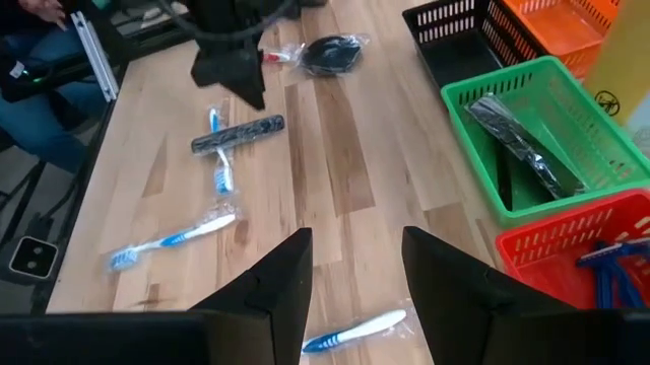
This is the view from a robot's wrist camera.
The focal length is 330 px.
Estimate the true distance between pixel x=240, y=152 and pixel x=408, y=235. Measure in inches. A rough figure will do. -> About 15 inches, straight-line.
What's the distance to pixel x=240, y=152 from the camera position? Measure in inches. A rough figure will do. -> 17 inches from the camera.
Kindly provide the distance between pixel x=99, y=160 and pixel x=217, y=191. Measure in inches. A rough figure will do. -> About 10 inches apart.
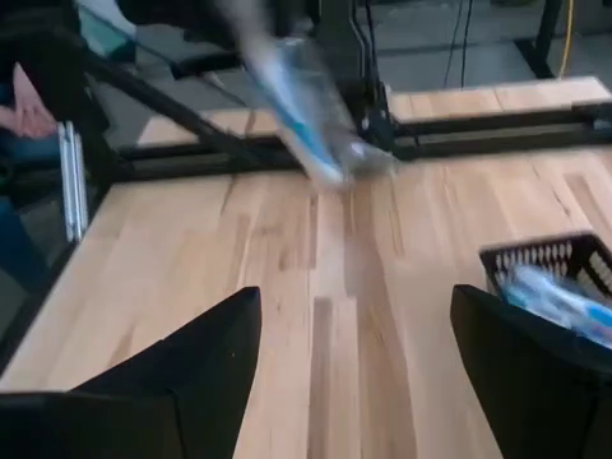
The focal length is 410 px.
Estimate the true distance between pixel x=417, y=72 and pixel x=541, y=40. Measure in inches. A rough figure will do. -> About 28 inches, straight-line.
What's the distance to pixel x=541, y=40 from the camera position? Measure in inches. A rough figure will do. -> 91 inches from the camera.
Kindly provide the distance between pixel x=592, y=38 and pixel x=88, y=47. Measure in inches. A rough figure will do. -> About 121 inches apart.
